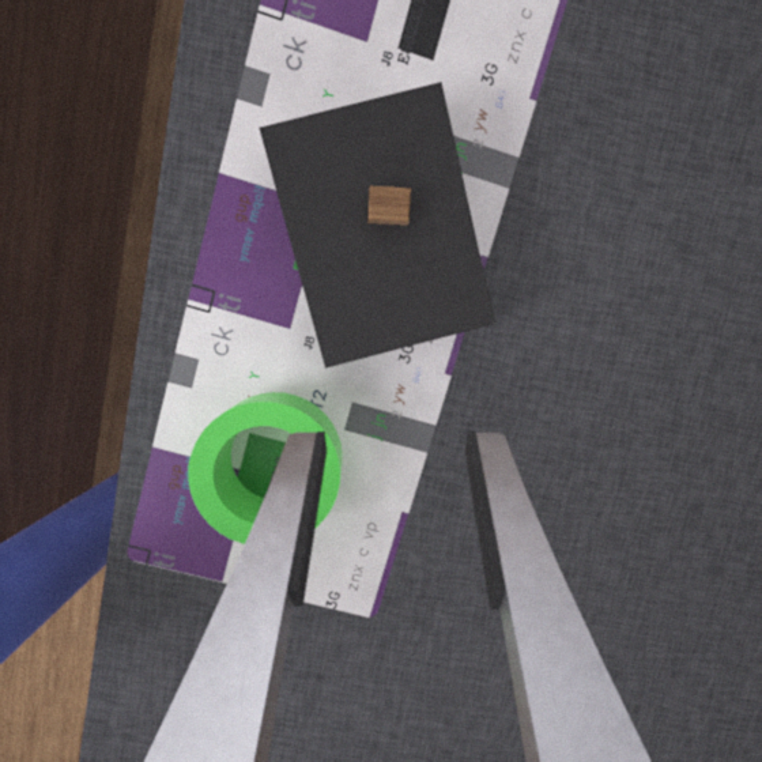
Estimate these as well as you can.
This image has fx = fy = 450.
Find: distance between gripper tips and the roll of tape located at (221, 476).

About 274 millimeters.

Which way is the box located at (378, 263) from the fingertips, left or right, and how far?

About 11 millimeters to the left.

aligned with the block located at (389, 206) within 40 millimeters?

yes

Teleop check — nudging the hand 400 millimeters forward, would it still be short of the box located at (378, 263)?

no

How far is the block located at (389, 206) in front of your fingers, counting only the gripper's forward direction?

It's 227 millimeters.

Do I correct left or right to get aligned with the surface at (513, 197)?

Right, no doubt.

